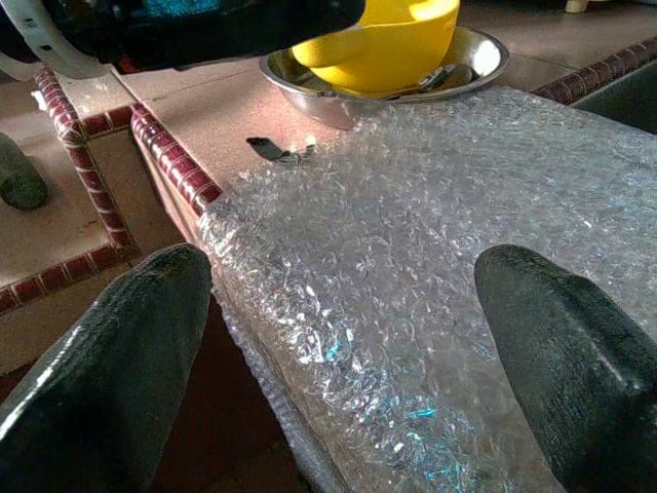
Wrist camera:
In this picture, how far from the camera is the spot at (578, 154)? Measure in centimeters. Around 17.6 cm
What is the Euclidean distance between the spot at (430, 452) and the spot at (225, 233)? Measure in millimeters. Around 120 mm
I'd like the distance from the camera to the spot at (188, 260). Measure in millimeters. Around 91 mm
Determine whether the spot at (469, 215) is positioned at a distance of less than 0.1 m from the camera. No
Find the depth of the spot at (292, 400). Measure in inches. Around 5.4 in
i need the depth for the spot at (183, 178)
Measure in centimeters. Around 25.3 cm
